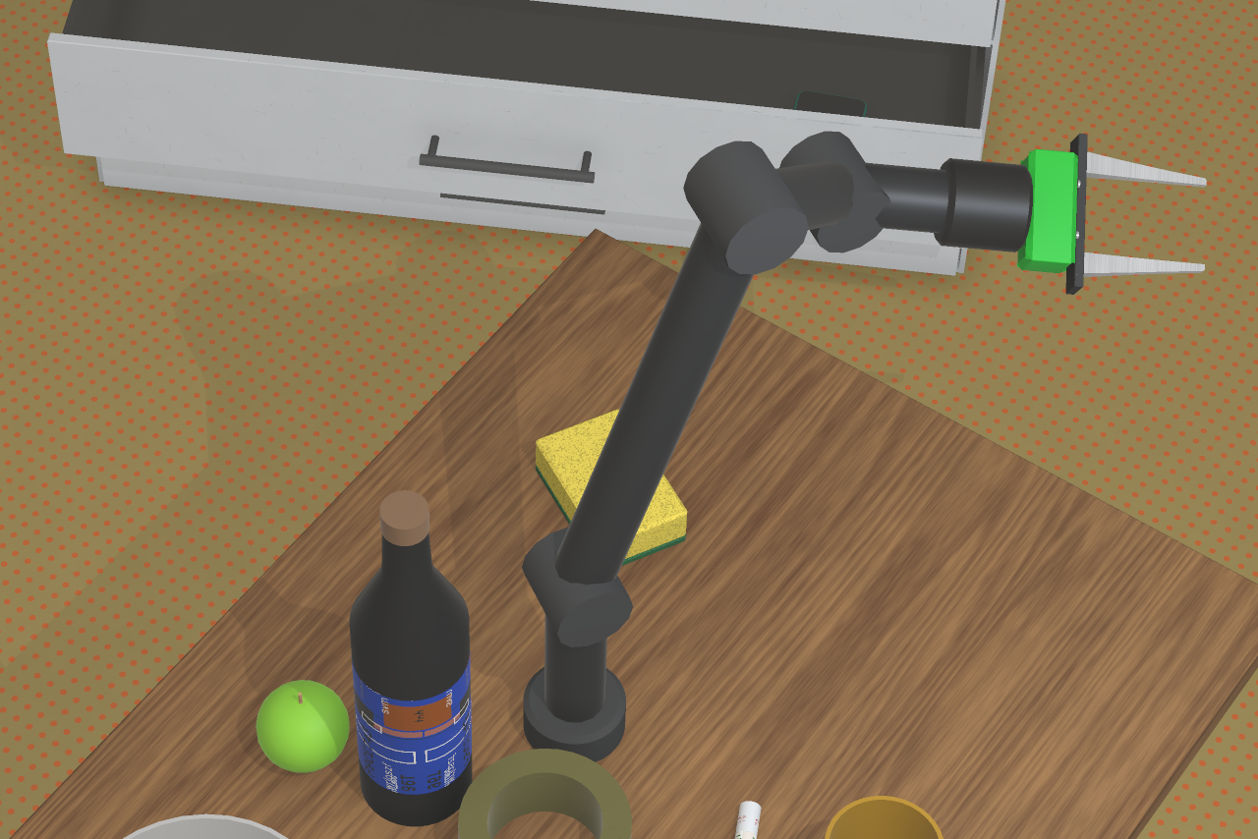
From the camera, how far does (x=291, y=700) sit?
7.421 ft

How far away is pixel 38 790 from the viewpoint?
3.066m

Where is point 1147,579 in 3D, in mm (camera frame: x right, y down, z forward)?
(370, 114, 2414)

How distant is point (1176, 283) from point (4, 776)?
4.232 feet

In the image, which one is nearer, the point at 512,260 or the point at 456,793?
the point at 456,793

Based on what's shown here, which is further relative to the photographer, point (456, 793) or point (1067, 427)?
point (1067, 427)

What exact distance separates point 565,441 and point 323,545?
0.619 ft

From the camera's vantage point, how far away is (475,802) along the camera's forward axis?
2227 millimetres

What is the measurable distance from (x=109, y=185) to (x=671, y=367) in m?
1.602

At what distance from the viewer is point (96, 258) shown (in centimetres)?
346.9

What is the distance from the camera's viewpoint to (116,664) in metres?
3.154

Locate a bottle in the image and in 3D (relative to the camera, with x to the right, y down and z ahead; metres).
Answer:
(411, 676), at (-0.137, 0.162, 2.131)

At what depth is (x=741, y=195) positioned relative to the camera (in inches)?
76.71

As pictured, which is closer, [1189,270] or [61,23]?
[1189,270]

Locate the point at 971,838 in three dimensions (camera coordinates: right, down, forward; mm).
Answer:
(230, 282, 2275)

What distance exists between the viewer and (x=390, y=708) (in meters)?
2.163

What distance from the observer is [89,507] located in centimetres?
326.9

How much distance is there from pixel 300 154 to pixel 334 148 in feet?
0.121
